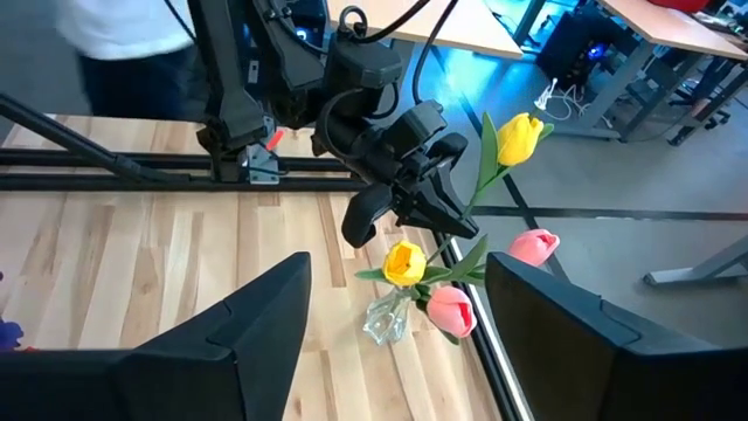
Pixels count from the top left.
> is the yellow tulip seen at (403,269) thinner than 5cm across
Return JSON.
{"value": true}
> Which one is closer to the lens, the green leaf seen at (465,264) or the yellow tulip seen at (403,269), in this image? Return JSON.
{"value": "yellow tulip"}
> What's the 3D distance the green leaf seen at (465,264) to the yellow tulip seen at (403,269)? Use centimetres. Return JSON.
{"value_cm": 13.1}
